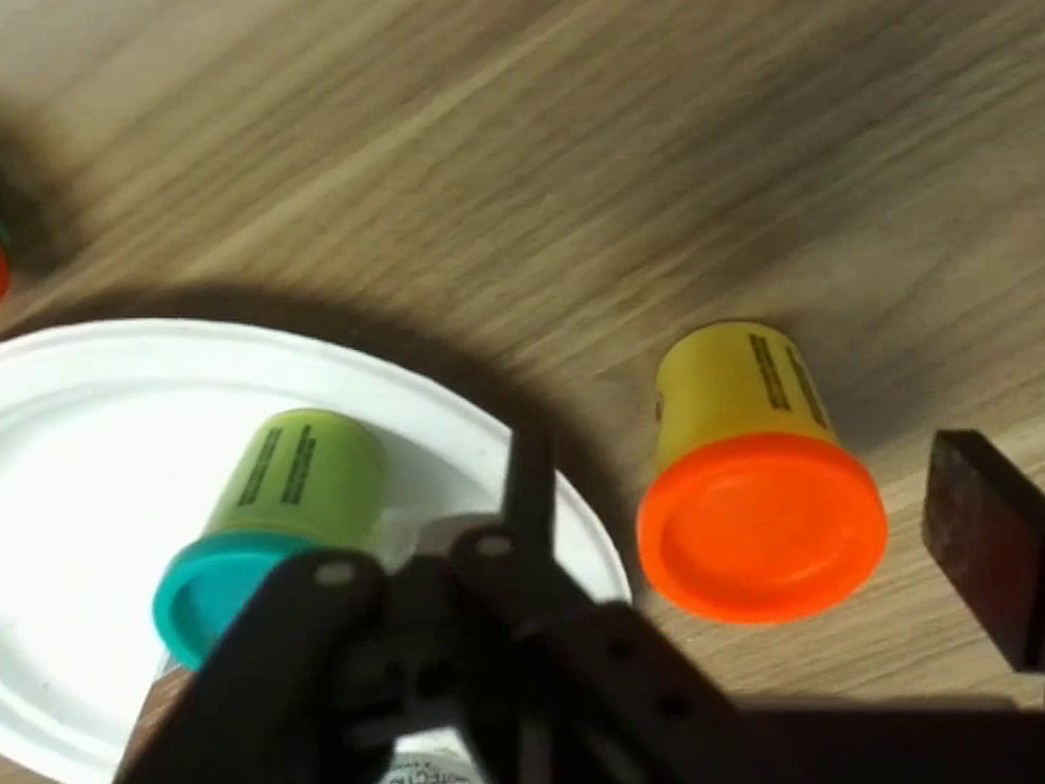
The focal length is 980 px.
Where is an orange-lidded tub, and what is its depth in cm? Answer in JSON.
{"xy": [755, 461], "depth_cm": 19.1}
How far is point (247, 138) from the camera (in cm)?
20.9
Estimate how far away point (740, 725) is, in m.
0.084
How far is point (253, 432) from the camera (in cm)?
25.7
